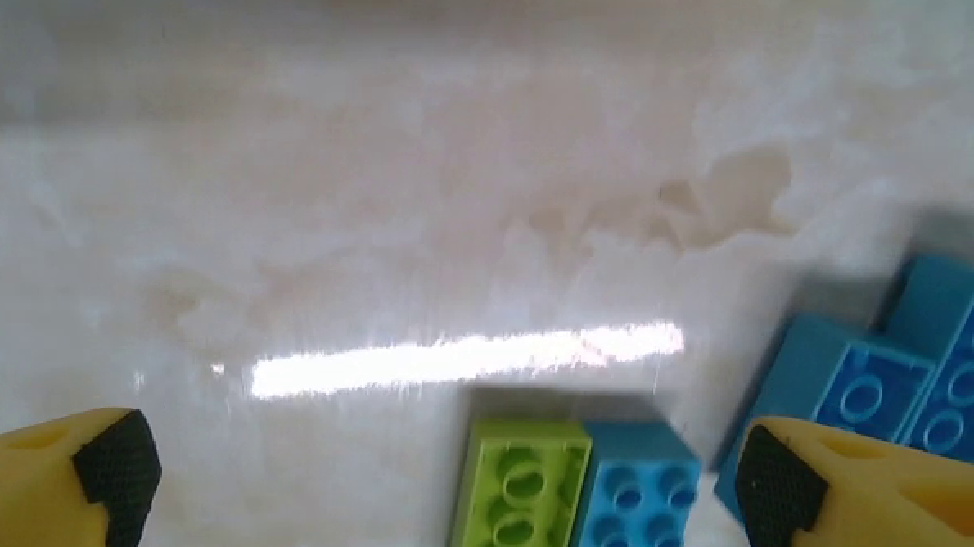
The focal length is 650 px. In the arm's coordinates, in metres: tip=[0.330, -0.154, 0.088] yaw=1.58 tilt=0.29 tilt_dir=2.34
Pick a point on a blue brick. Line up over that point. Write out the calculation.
Blue brick: at (634, 516)
Spot straight below the gripper: (381, 271)
Gap right in the picture ≈ 0.066 m
Gap up in the picture ≈ -0.070 m
Picture right, in the arm's axes = (cos(yaw), sin(yaw)) = (cos(1.58), sin(1.58)) = (-0.009, 1.000)
Picture up, in the arm's axes = (-sin(yaw), cos(yaw)) = (-1.000, -0.009)
Move = gap right * picture right + gap up * picture up = 0.066 * (-0.009, 1.000) + (-0.070) * (-1.000, -0.009) = (0.069, 0.067) m
Goal = tip + move = (0.330, -0.154) + (0.069, 0.067) = (0.399, -0.087) m
Length of the move = sqrt(0.069^2 + 0.067^2) = 0.096 m
Lined up before the move (within 0.02 m)? 0.096 >= 0.02, so no
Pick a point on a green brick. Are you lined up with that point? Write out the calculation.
Green brick: at (516, 516)
Spot straight below the gripper: (381, 271)
Gap right in the picture ≈ 0.035 m
Gap up in the picture ≈ -0.070 m
Picture right, in the arm's axes = (cos(yaw), sin(yaw)) = (cos(1.58), sin(1.58)) = (-0.009, 1.000)
Picture up, in the arm's axes = (-sin(yaw), cos(yaw)) = (-1.000, -0.009)
Move = gap right * picture right + gap up * picture up = 0.035 * (-0.009, 1.000) + (-0.070) * (-1.000, -0.009) = (0.070, 0.036) m
Goal = tip + move = (0.330, -0.154) + (0.070, 0.036) = (0.400, -0.118) m
Length of the move = sqrt(0.070^2 + 0.036^2) = 0.079 m
Lined up (within 0.02 m)? 0.079 >= 0.02, so no
